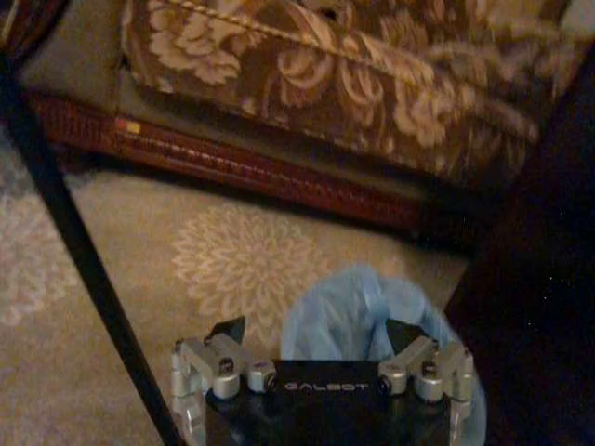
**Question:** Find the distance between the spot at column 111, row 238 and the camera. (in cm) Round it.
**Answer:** 71cm.

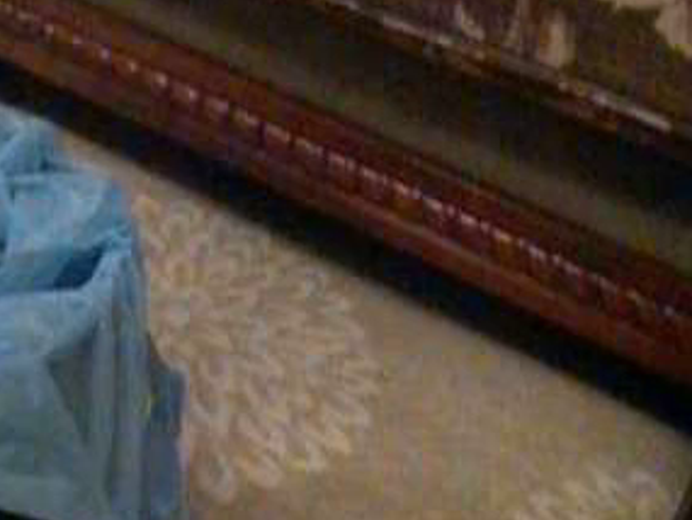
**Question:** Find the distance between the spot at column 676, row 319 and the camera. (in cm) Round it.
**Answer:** 85cm.

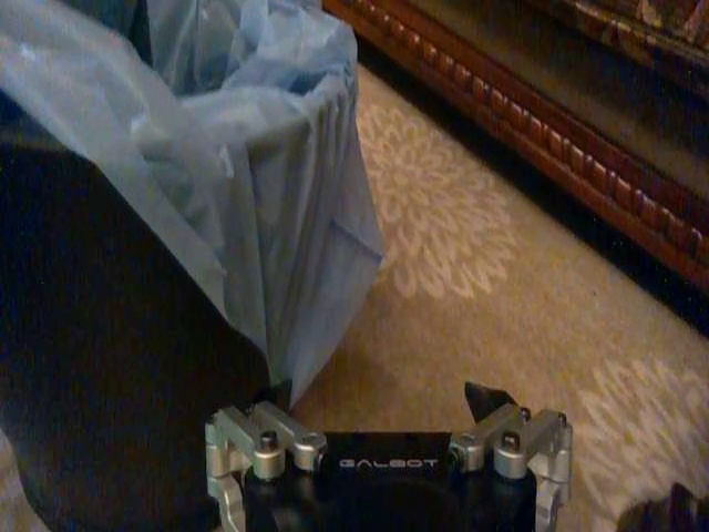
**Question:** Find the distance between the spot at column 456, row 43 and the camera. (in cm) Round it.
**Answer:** 68cm.

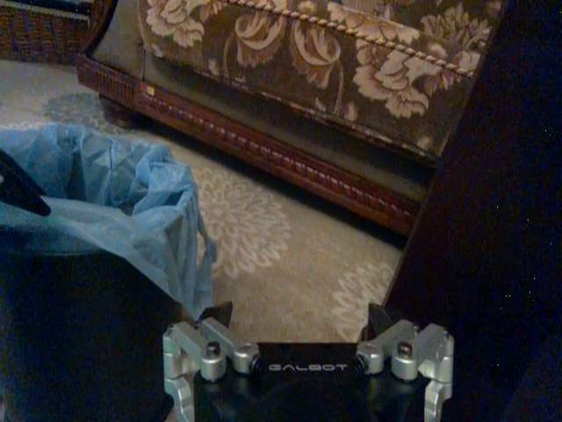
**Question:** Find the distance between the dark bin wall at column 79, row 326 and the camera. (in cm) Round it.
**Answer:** 29cm.

